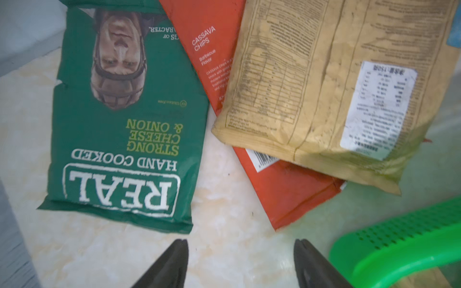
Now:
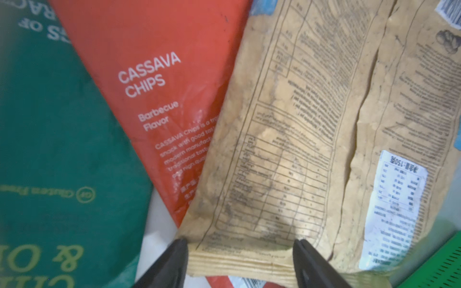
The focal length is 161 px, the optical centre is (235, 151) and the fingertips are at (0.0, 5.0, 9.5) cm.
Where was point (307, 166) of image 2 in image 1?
[286, 70]
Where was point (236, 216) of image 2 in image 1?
[242, 98]
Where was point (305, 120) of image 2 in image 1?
[280, 41]
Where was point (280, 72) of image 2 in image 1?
[261, 18]
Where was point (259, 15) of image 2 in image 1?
out of view
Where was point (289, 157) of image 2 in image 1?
[271, 62]
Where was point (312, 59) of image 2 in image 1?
[283, 7]
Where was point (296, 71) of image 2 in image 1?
[271, 15]
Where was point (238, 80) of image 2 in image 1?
[241, 30]
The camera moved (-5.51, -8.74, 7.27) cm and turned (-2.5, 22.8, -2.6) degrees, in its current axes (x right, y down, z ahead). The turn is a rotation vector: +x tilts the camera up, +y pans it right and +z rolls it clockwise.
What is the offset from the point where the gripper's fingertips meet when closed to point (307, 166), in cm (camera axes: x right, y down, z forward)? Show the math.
Match in image 1: (286, 70)
Lens distortion: small, but non-square pixels can throw off triangulation
Depth ~ 10.2 cm
Right of the camera = (x - centre x) * depth / focal length = (307 - 235) * 10.2 / 161 = 4.6 cm
Down from the camera = (y - centre y) * depth / focal length = (166 - 151) * 10.2 / 161 = 1.0 cm
From the fingertips = (right, down, depth) - fingertips = (4.6, 1.0, 10.2) - (0.0, 5.0, 9.5) = (4.6, -4.0, 0.7) cm
Between the fingers? no
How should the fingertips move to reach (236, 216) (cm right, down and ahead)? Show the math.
Match in image 1: (242, 98)
Lens distortion: small, but non-square pixels can throw off triangulation
Depth ~ 8.8 cm
Right of the camera ~ 0.1 cm
Down from the camera ~ 3.3 cm
From the fingertips = (right, down, depth) - fingertips = (0.1, 3.3, 8.8) - (0.0, 5.0, 9.5) = (0.1, -1.7, -0.7) cm
Between the fingers? no
